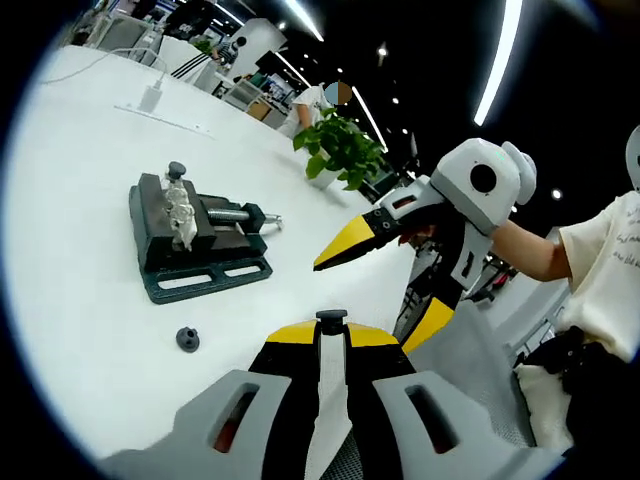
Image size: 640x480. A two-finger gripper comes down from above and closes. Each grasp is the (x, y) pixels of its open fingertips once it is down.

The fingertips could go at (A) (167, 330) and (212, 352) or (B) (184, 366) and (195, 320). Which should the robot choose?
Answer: B

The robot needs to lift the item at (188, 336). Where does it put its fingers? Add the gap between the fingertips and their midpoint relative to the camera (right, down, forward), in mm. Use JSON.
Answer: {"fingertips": [[178, 371], [196, 315]], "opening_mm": 52, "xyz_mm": [-100, 77, 111]}

